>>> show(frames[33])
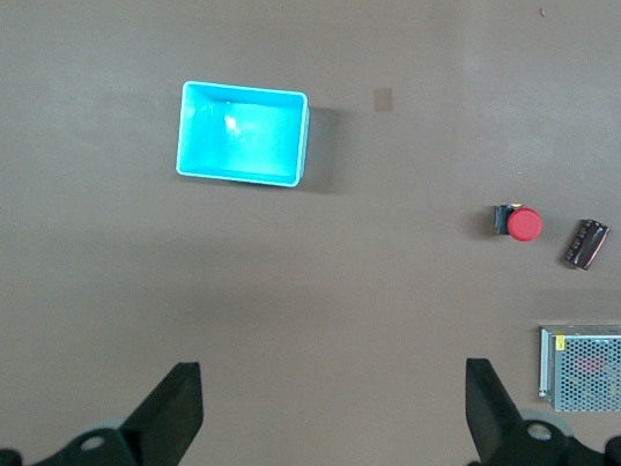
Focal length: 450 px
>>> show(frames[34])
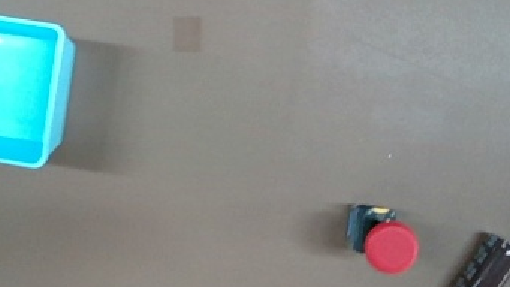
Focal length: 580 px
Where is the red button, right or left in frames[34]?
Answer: right
